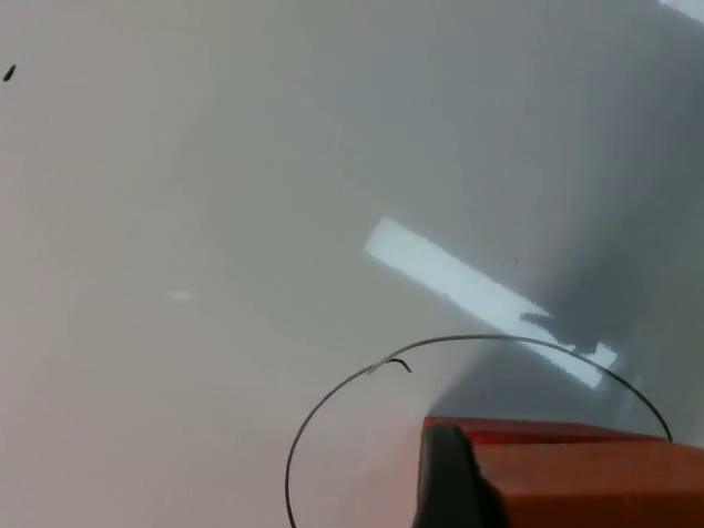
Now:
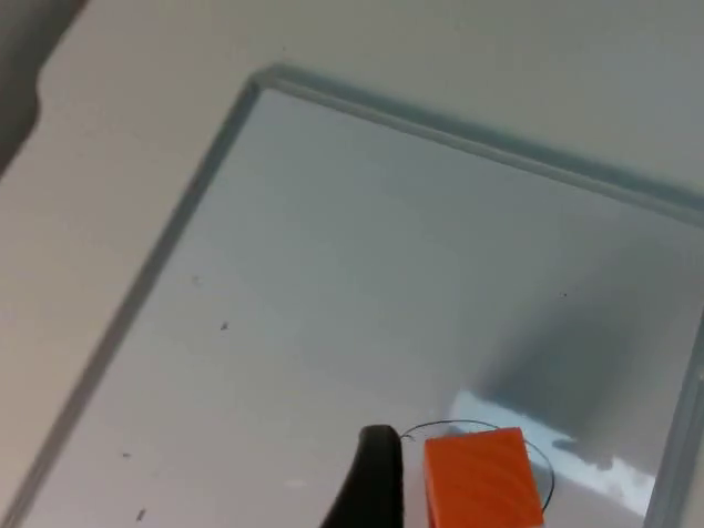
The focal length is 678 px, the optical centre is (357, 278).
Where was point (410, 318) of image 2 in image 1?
[418, 121]
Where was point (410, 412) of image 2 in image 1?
[398, 315]
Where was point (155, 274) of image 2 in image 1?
out of view
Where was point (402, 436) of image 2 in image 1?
[377, 362]
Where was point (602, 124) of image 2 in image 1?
out of view
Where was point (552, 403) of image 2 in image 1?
[674, 324]
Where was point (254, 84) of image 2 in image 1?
out of view
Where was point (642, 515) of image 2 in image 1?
out of view
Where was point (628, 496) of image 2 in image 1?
out of view
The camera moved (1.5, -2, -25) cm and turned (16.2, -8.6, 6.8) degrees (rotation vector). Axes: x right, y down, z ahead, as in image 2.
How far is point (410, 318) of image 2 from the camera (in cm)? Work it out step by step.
Same point in image 1: (418, 121)
Lens distortion: small
Without the rotation = (418, 121) rotated by (-16.2, 8.6, -6.8) degrees = (512, 302)
Disparity in x = 512 - 410 = 102 px
Pixels from centre = 512 - 357 = 155 px
Depth = (focal length · move right - pixels from centre · move ahead) / disparity = (678 · 1.5 - 155 · (-25)) / 102 = (1017 - (-3875)) / 102 = 4892 / 102 = 48.0 cm
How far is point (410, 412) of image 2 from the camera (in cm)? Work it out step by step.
Same point in image 1: (398, 315)
Lens distortion: small
Without the rotation = (398, 315) rotated by (-16.2, 8.6, -6.8) degrees = (524, 507)
Disparity in x = 524 - 410 = 114 px
Pixels from centre = 524 - 357 = 167 px
Depth = (focal length · move right - pixels from centre · move ahead) / disparity = (678 · 1.5 - 167 · (-25)) / 114 = (1017 - (-4175)) / 114 = 5192 / 114 = 45.5 cm
